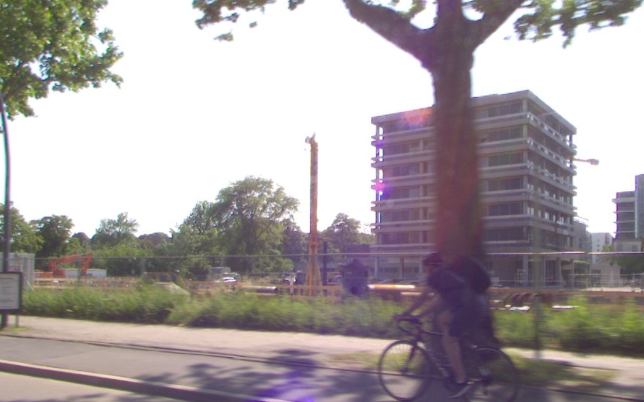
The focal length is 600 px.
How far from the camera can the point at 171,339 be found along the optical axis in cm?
1274

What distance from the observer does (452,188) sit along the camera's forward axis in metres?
8.55

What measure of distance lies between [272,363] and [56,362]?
365cm

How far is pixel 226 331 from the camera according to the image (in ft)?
46.4

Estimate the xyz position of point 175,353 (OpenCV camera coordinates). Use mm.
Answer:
(-2595, 2605, 10590)

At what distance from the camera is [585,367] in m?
8.52

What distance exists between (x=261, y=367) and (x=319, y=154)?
2322 inches

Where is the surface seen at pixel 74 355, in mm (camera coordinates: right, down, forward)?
(-4433, 2677, 10743)

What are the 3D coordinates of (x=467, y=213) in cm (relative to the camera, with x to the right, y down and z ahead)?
(206, 17, 845)

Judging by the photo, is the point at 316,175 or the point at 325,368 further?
the point at 316,175

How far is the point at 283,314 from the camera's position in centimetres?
1432

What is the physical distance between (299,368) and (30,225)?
80.5m

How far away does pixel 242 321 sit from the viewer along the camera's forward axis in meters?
14.8

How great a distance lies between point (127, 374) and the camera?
875 centimetres

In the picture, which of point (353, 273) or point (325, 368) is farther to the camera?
point (353, 273)

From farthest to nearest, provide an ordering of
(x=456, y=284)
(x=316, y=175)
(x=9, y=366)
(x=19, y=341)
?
(x=316, y=175)
(x=19, y=341)
(x=9, y=366)
(x=456, y=284)

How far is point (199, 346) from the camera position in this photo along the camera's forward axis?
11.2 meters

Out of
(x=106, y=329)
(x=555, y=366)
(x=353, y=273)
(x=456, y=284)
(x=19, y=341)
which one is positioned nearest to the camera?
(x=456, y=284)

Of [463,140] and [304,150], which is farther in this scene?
[304,150]

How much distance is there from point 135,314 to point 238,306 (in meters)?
3.63

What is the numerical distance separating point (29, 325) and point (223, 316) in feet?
17.1

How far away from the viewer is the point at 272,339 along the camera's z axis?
12.5m

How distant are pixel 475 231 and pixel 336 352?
3.48 metres
